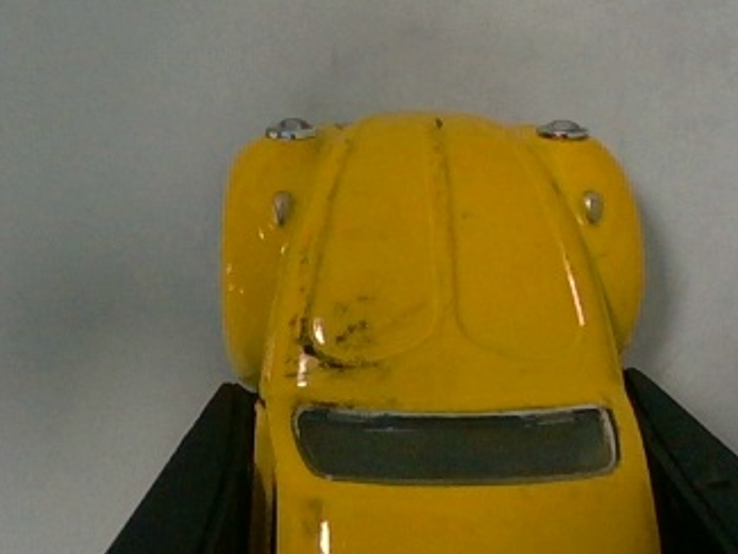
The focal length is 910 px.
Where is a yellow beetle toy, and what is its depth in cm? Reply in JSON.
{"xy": [443, 418], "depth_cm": 8.3}
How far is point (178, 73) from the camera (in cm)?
12.2
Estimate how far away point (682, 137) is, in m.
0.122
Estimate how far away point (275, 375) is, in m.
0.084
